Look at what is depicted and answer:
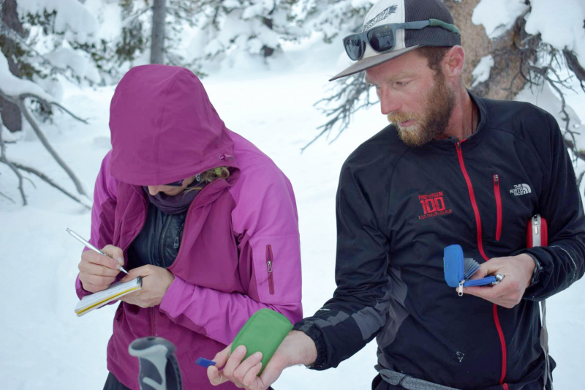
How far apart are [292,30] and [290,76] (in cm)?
400

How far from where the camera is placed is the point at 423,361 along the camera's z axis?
1814 millimetres

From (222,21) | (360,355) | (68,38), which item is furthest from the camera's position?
(222,21)

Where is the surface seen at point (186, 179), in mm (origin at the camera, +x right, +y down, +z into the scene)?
(-373, -54, 1735)

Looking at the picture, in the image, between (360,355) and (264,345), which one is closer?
(264,345)

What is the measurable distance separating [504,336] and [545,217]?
1.62 ft

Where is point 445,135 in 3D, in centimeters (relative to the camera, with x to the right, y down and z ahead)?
(60, -23, 194)

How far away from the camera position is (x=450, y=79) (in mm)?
1884

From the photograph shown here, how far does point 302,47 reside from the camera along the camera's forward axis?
21969 millimetres

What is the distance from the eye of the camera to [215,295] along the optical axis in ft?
5.69

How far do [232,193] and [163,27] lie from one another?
6984 mm

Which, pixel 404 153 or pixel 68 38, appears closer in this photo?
pixel 404 153

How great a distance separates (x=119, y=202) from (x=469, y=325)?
135 centimetres

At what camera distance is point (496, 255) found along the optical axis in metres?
1.82

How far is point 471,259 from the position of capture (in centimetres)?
159

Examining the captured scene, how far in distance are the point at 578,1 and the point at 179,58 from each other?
8818 millimetres

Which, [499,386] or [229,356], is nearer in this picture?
[229,356]

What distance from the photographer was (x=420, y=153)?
1878 mm

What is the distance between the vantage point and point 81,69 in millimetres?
8758

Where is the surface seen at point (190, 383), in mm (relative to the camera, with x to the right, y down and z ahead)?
(-366, 677, 1775)

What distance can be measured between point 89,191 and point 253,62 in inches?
542

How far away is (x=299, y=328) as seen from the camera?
1660mm

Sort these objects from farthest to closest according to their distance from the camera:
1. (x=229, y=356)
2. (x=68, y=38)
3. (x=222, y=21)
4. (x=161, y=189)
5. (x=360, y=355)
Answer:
(x=222, y=21)
(x=68, y=38)
(x=360, y=355)
(x=161, y=189)
(x=229, y=356)
